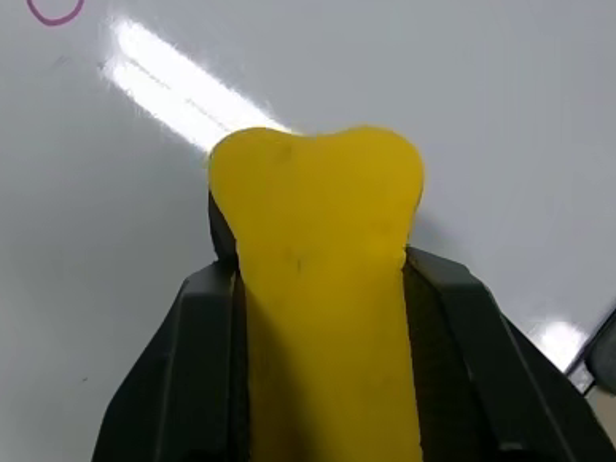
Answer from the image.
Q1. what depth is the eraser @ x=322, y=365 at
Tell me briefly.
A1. About 9 cm from the camera.

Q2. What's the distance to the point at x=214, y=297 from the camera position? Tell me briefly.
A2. About 8 cm.

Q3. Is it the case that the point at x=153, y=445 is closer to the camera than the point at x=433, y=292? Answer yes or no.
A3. Yes

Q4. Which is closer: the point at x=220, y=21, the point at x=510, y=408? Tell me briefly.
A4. The point at x=510, y=408 is nearer the lens.

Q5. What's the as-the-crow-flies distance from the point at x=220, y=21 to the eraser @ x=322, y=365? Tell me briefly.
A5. approx 9 cm

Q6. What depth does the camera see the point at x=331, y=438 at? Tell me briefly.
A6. It's 9 cm away.

